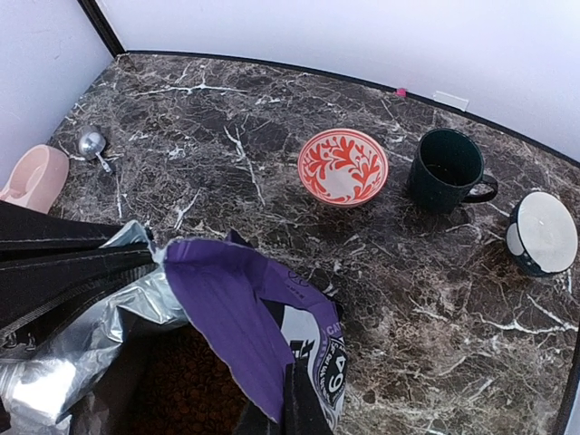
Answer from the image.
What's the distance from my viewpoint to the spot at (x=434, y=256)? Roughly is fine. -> 37 centimetres
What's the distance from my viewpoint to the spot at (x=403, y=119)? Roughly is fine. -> 47 centimetres
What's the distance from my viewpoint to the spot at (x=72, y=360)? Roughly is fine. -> 11 centimetres
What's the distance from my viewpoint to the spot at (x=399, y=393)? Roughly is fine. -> 31 centimetres
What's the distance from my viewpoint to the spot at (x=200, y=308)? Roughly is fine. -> 8 centimetres
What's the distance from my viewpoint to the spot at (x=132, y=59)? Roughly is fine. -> 66 centimetres
